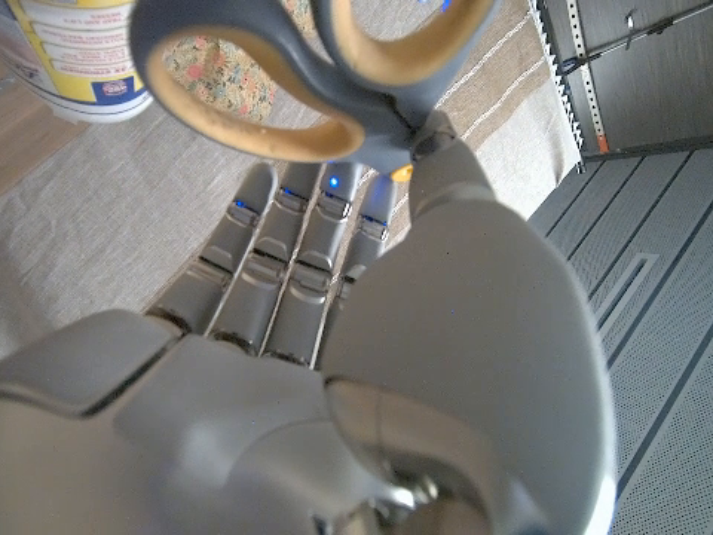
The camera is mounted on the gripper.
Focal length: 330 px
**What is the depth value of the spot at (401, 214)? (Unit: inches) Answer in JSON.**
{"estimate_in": 33.9}

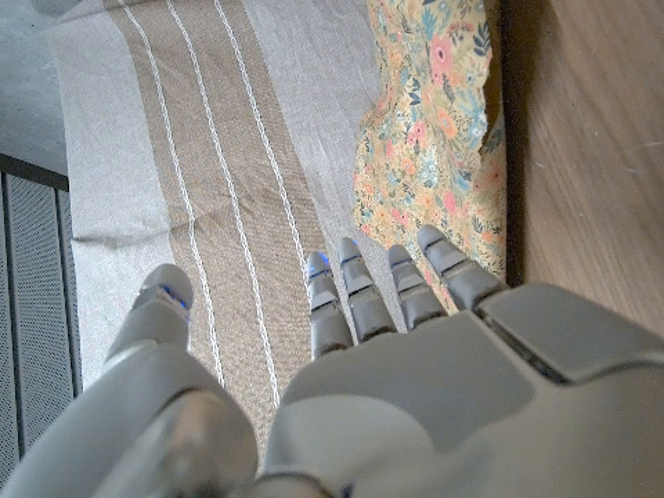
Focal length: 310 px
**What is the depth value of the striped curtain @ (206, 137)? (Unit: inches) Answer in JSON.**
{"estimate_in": 28.2}

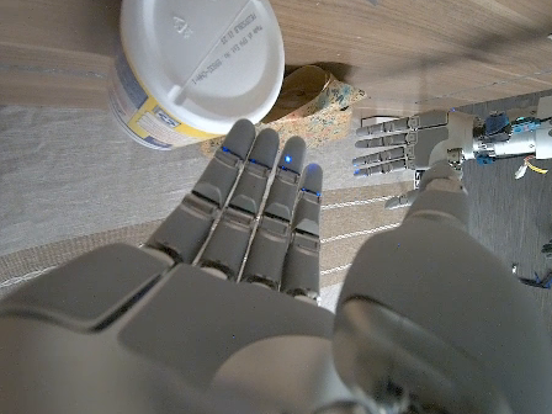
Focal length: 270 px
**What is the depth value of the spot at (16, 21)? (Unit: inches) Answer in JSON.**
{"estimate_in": 10.9}

